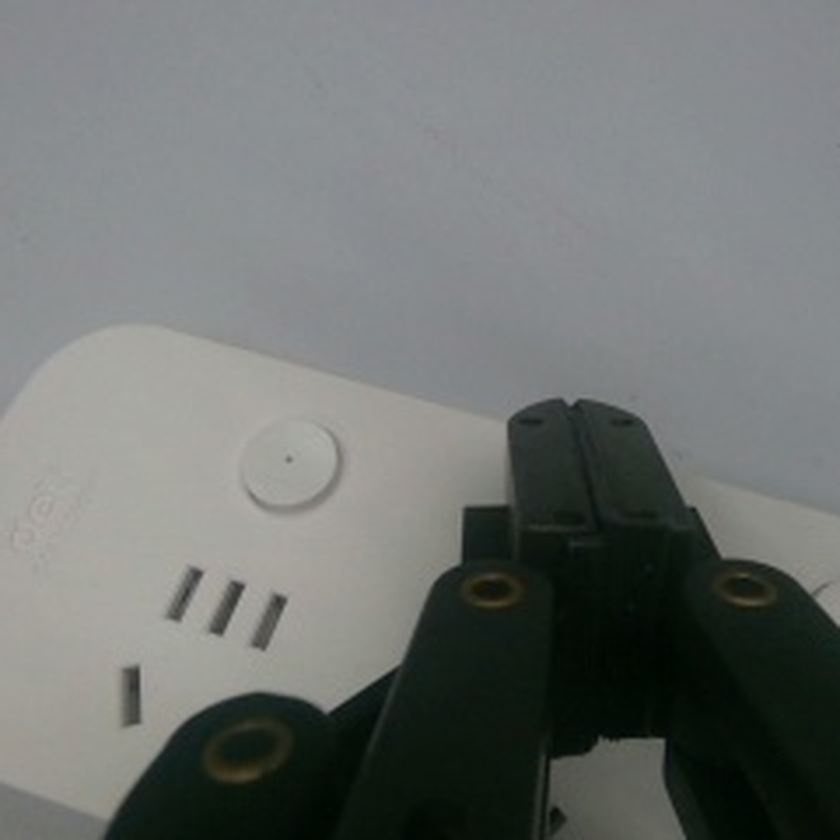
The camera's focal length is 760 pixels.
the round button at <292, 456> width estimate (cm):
1.4
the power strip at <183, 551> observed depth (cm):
10.6
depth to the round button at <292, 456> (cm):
11.2
